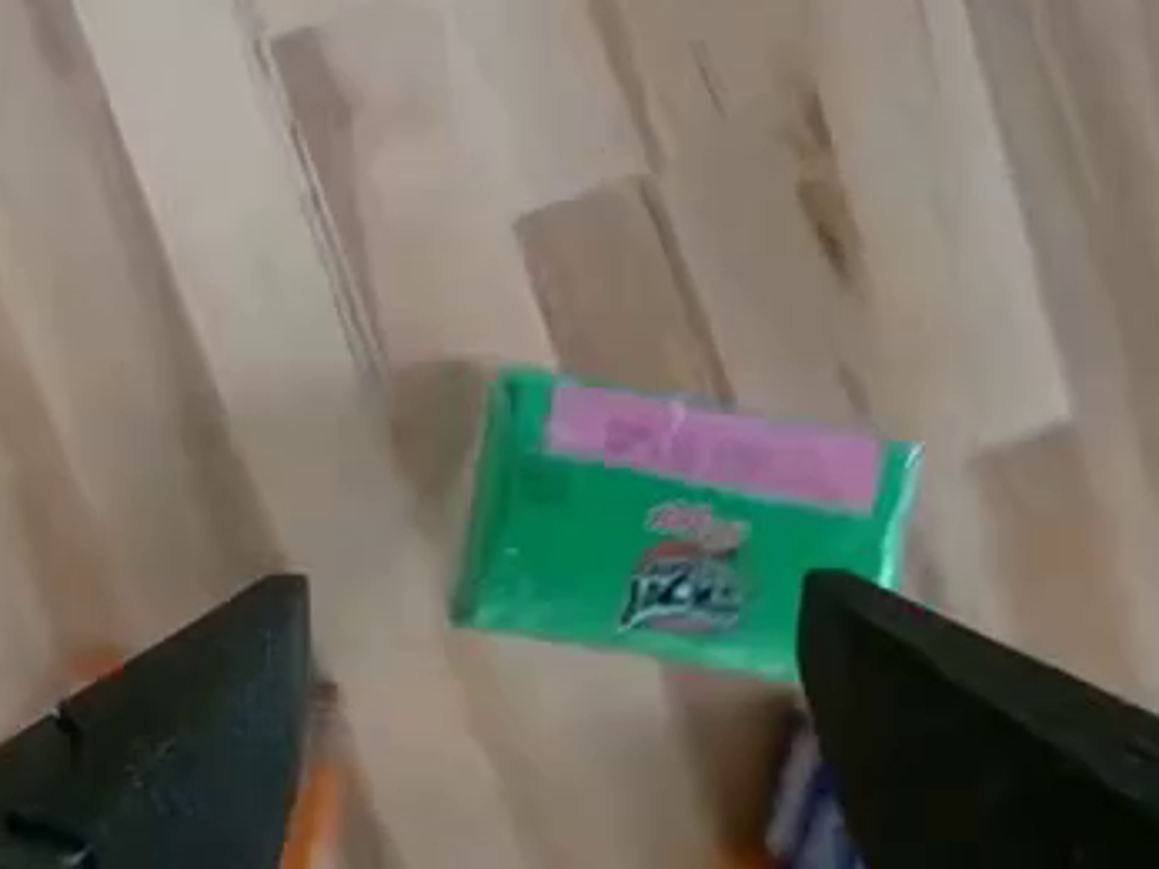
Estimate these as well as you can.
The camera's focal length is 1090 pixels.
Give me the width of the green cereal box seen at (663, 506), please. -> 4.0 cm
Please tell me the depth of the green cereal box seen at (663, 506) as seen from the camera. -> 17.3 cm
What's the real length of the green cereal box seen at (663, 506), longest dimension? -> 6.9 cm
